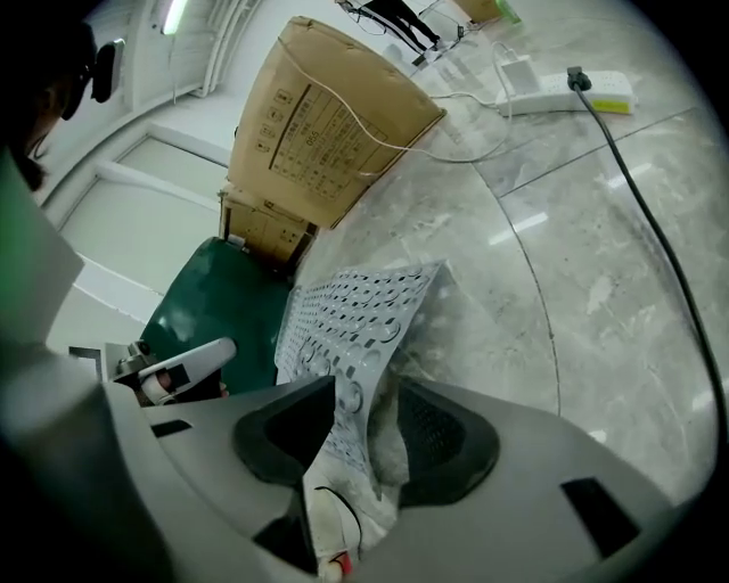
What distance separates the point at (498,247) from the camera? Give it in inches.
It's about 5.8 in away.
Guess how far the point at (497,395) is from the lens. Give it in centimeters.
Around 10.6 cm.
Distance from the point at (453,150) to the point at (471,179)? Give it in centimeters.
I get 11.2 cm.
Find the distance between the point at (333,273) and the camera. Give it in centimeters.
Its depth is about 48.6 cm.
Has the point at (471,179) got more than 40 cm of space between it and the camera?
No
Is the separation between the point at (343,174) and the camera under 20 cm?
No
